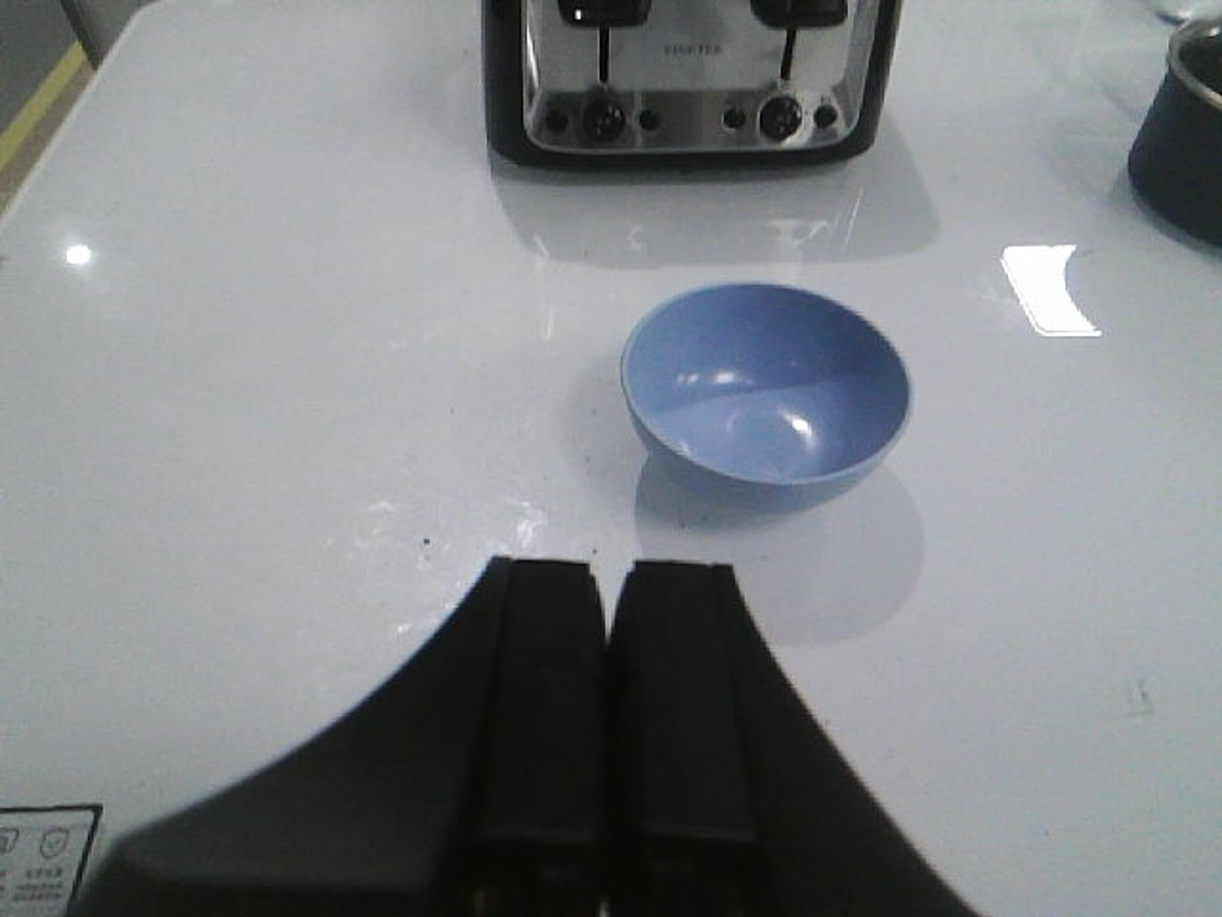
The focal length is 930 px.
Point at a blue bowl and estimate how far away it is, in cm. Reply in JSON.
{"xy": [766, 392], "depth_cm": 49.6}
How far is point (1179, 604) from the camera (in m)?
0.418
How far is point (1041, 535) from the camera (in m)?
0.444
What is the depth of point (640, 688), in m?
0.089
